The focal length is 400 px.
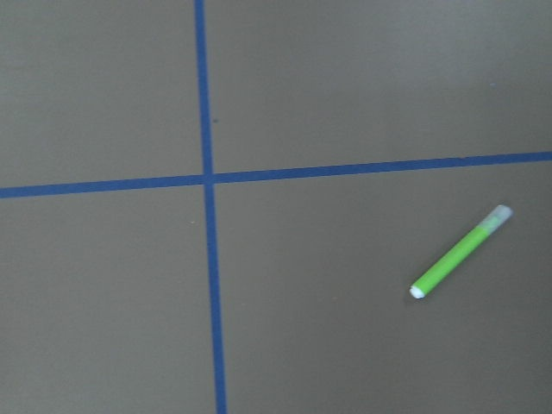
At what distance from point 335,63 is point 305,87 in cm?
4.2

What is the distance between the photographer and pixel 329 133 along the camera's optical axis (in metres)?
0.42

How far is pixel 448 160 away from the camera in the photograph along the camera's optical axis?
0.42 m

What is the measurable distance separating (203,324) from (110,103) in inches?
9.44

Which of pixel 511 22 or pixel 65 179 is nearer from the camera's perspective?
pixel 65 179

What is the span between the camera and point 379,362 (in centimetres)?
40.3

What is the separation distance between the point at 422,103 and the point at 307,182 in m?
0.15

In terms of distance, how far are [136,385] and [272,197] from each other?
22.4cm

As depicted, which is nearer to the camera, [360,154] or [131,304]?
[131,304]

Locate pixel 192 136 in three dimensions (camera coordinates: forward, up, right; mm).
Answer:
(406, 73, -84)

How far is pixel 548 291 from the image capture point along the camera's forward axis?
42.3 centimetres

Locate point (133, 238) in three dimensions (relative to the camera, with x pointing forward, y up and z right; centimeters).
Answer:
(39.3, -2.9, -14.0)

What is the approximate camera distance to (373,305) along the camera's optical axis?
407 millimetres

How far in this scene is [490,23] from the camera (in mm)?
442

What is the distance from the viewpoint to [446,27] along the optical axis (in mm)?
437

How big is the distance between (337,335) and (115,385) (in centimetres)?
22.0

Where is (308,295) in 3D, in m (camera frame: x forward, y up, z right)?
(0.402, -0.087, 0.032)

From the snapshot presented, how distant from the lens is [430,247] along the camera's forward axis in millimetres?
417

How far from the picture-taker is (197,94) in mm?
409

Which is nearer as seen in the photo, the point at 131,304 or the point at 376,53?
the point at 131,304

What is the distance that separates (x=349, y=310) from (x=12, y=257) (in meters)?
0.33
